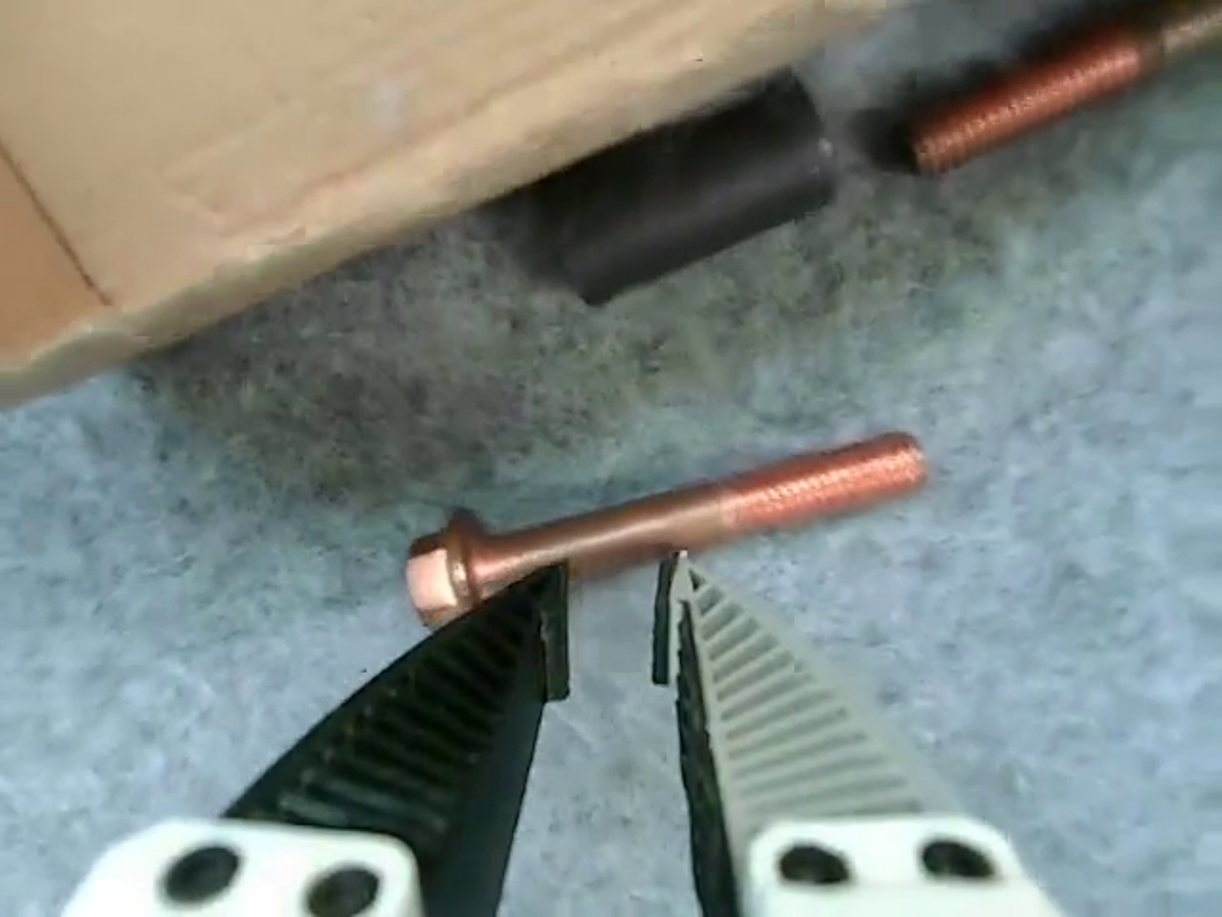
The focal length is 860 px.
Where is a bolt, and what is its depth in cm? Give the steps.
Position in the image: (671, 522)
Opposite edges: (407, 579), (915, 441)
Size in pixels = sqrt((915 - 407)^2 + (579 - 441)^2) = 526 px
Real size: about 7.7 cm
Depth = focal length * real size / size in pixels = 860 * 7.7 / 526 = 12.6 cm
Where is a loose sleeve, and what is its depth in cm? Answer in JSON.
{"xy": [697, 182], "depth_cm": 10.2}
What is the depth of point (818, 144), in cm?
10.0
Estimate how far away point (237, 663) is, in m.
0.143
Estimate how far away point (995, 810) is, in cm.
14.8
